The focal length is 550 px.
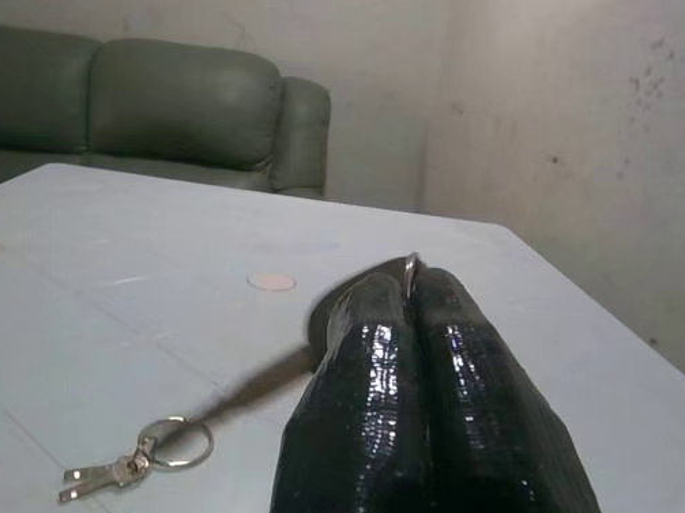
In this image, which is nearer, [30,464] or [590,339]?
[30,464]

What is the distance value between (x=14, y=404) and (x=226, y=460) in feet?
0.455

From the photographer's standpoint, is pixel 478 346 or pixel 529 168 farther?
pixel 529 168

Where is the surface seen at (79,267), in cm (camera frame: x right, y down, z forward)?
(-25.4, 1.0, 53.6)

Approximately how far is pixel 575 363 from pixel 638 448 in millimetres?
117

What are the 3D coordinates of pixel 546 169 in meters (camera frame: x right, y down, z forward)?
(0.373, -0.159, 1.001)

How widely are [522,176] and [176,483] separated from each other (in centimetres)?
94.8

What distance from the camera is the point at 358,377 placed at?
0.216ft

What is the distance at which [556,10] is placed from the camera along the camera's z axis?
3.350 ft

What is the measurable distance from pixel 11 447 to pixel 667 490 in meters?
0.396

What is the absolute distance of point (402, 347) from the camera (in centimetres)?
7.2

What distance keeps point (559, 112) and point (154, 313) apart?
2.648ft

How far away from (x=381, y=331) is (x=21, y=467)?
300 millimetres

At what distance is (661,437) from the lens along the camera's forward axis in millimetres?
401

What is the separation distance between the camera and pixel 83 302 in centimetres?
47.4

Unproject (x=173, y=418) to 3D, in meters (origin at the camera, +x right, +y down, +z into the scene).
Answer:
(-0.106, 0.101, 0.345)

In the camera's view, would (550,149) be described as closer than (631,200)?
No

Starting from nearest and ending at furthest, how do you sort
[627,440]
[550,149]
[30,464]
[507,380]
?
[507,380] < [30,464] < [627,440] < [550,149]

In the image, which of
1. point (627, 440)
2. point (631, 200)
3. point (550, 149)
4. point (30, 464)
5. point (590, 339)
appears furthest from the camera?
point (550, 149)

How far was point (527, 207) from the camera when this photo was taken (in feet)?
3.453

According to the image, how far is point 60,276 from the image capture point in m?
0.511

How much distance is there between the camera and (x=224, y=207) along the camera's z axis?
2.790 feet

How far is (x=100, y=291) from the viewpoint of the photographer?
497mm
